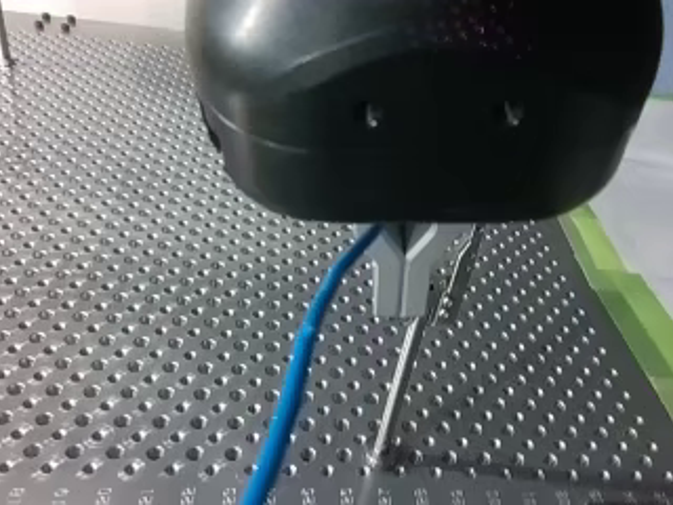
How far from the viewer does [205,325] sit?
417mm

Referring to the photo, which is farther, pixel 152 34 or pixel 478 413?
pixel 152 34

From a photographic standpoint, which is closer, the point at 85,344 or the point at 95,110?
the point at 85,344

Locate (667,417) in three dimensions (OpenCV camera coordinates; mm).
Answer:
(212, 106, 402)

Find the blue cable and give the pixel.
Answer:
(293, 388)

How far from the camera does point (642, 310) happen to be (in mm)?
490

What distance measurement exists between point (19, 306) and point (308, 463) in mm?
211

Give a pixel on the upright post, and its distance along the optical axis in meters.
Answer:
(402,388), 0.314 meters

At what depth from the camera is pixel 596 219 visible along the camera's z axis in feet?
1.947

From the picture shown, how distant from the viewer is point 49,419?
346 millimetres

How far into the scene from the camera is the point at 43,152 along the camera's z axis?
1.827ft

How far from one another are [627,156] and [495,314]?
38.4cm

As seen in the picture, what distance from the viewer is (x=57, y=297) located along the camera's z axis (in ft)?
1.385

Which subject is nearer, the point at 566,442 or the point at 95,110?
the point at 566,442

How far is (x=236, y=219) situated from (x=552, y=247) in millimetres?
268

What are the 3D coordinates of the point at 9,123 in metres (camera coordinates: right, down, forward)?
(-0.295, -0.116, 0.591)

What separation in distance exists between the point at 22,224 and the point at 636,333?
0.457 metres

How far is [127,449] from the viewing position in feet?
1.097

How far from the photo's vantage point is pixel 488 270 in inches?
19.91
